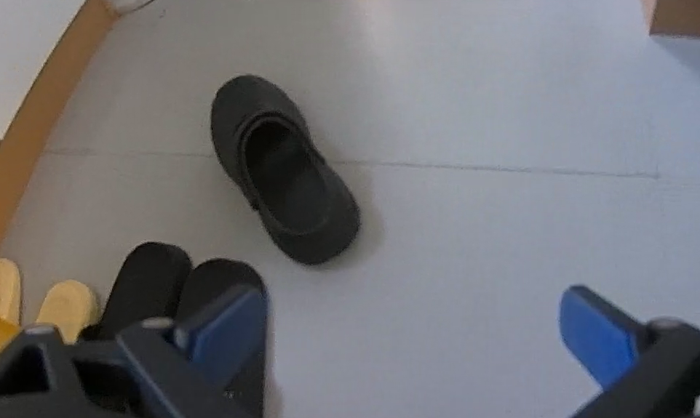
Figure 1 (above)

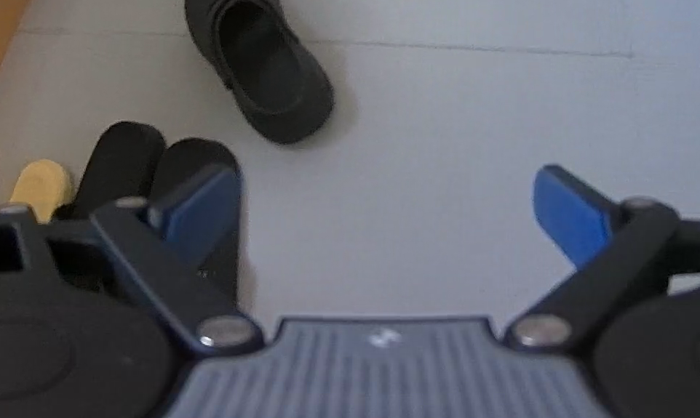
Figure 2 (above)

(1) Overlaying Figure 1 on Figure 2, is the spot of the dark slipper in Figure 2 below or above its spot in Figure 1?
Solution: above
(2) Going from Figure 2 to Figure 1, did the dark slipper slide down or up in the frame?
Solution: down
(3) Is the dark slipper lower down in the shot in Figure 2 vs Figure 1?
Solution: no
